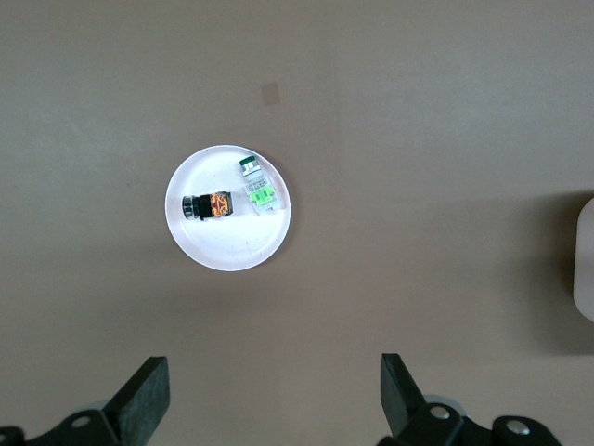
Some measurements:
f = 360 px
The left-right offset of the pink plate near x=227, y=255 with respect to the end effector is 101 mm to the left.
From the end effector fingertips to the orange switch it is 380 mm.
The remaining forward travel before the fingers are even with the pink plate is 389 mm.
